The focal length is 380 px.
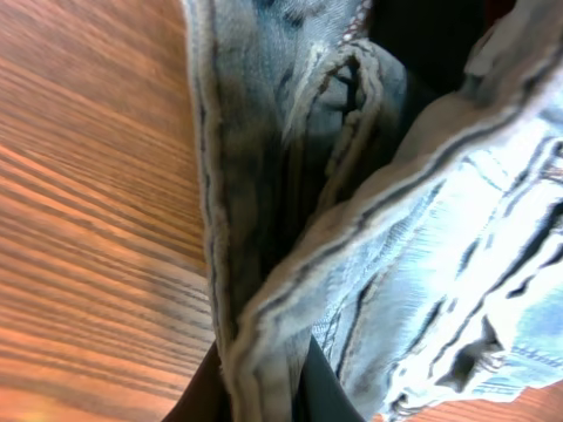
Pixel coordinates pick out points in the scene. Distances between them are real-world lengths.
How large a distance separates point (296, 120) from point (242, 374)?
9.8 centimetres

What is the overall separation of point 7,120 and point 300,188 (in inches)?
4.10

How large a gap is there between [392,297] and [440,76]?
0.12m

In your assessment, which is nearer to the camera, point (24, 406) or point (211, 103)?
point (211, 103)

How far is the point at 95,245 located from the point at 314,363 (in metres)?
0.12

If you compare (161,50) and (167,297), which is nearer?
(161,50)

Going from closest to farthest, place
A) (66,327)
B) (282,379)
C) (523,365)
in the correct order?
(282,379)
(66,327)
(523,365)

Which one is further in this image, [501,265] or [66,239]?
[501,265]

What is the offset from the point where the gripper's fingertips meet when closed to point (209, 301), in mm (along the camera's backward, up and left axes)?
(-97, -12, 32)

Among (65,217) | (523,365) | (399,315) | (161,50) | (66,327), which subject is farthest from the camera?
(523,365)

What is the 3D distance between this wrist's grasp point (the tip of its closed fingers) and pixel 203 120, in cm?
8.0

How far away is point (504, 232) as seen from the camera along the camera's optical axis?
8.51 inches

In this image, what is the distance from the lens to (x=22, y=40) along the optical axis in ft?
0.36

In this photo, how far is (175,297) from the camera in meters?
0.18

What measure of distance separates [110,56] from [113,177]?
0.04 meters

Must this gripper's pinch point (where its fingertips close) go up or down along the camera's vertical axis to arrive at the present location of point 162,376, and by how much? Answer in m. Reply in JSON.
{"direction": "down", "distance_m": 0.061}

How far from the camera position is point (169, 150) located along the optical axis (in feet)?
0.47

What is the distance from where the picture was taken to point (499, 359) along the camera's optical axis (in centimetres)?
27.9

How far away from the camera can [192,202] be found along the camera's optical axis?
0.517 feet

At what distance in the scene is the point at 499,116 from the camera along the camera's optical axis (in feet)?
0.45

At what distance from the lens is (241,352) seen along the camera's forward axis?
7.3 cm

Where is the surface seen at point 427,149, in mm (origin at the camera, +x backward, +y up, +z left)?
(-133, 21, -50)

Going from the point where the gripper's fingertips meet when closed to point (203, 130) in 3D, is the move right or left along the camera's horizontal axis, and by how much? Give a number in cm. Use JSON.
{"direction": "left", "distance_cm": 2.4}

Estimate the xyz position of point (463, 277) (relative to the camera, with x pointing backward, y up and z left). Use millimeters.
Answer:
(-226, -39, -107)

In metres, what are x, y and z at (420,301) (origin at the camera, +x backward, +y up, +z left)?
(-0.226, -0.053, -0.081)

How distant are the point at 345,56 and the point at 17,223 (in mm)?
137

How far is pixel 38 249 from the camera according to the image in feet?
0.49
